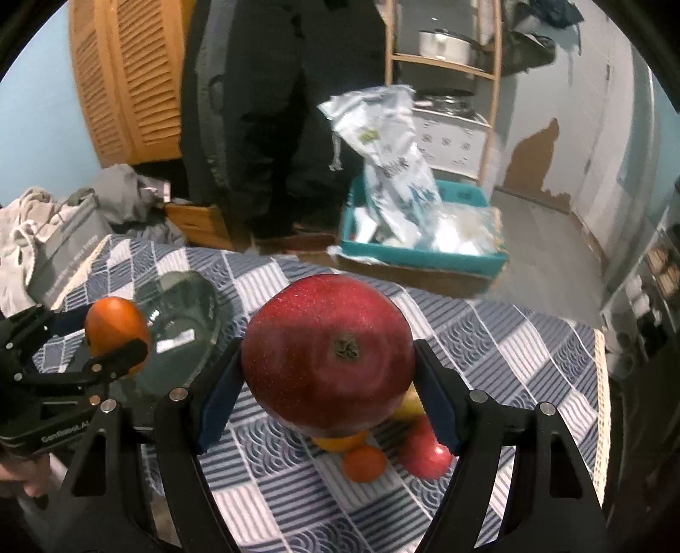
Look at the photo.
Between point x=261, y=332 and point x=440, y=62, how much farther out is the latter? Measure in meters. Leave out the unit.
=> 0.361
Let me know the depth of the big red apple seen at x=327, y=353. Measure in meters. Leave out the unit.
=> 0.081
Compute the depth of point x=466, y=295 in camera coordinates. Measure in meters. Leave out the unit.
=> 0.535
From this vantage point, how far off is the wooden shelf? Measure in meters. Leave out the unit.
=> 0.451
